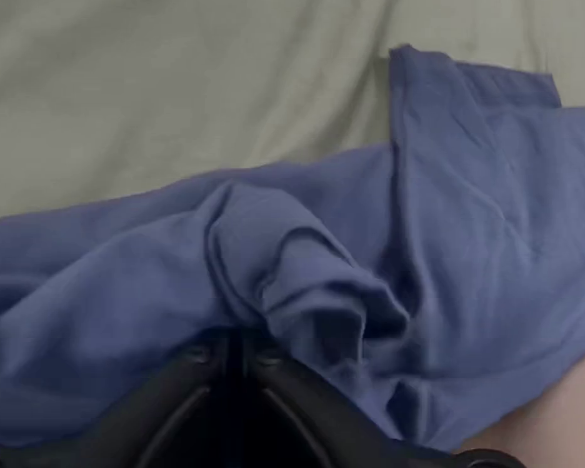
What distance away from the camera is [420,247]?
4.07 inches

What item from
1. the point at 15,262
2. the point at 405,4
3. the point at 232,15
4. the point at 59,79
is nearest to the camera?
the point at 15,262

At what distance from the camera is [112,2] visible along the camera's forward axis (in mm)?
100

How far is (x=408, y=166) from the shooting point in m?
0.11

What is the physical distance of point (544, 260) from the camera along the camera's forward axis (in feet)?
0.41

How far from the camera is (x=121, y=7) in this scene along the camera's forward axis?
10.2 cm

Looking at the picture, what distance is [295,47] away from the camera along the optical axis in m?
0.13

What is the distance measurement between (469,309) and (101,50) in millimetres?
156

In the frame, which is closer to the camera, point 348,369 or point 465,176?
point 348,369

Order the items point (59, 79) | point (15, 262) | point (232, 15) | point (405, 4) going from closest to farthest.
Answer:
point (15, 262) → point (59, 79) → point (232, 15) → point (405, 4)

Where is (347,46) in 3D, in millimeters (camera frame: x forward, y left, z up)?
(137, -26, 79)

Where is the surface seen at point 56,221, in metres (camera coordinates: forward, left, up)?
(0.076, 0.059, 0.001)

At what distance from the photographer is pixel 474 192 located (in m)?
0.11

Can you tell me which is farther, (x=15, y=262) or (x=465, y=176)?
(x=465, y=176)

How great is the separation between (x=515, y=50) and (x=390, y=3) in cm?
10.9

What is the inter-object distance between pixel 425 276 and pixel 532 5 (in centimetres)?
26.4

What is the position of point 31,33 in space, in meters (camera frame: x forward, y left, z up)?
(0.090, 0.094, 0.071)

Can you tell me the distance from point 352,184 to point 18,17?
0.14m

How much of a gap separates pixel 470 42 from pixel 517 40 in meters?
0.06

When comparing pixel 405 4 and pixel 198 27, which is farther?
pixel 405 4

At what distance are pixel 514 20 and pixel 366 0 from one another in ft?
0.46

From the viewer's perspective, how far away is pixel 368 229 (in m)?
0.10

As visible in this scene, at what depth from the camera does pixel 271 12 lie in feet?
0.41
